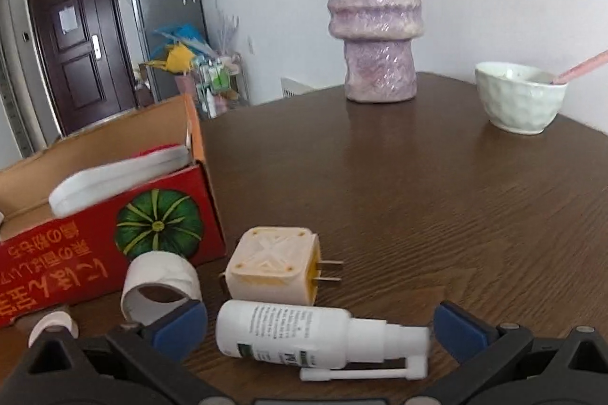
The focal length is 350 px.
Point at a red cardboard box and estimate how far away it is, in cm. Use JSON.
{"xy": [46, 262], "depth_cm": 17.6}
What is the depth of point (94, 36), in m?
3.201
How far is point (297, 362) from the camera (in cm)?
14.9
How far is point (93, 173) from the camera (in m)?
0.141
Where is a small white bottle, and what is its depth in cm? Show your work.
Location: (305, 336)
Opposite edges: (319, 368), (325, 307)
Apparent size = √((325 - 319)² + (368 - 307)²) = 61 px
True size ≈ 2.7 cm
Distance = focal length · true size / apparent size = 350 · 2.7 / 61 = 15.5 cm
